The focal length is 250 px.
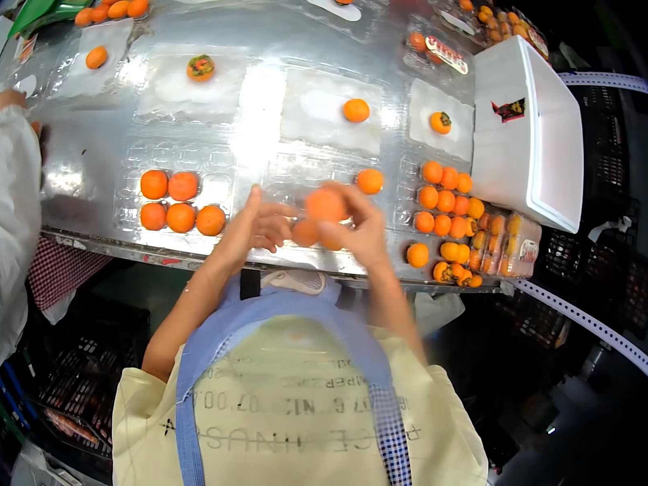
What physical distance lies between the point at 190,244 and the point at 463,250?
60.9cm

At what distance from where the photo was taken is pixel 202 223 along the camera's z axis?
361 mm

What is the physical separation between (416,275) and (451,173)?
0.809ft

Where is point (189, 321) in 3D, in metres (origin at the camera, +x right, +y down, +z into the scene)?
(-0.174, 0.105, 0.281)

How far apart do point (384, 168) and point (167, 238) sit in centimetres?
43.6

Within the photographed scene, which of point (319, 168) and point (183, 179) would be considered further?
point (319, 168)

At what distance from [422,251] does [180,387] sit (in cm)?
49.6

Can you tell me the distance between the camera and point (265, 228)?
0.358 metres

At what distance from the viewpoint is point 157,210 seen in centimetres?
34.1

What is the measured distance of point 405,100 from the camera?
0.454 metres

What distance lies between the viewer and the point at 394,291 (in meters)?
0.335

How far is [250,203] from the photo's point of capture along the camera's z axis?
29.3 centimetres

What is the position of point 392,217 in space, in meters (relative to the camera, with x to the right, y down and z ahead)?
(0.143, -0.053, 0.508)

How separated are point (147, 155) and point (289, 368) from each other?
401mm

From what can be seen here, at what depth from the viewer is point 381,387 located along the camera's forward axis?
0.639 ft

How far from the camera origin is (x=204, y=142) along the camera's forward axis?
14.46 inches

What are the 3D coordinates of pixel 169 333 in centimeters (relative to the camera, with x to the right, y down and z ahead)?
(-20.6, 12.5, 27.4)

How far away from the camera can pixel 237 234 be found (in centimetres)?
28.4

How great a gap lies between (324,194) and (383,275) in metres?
0.133
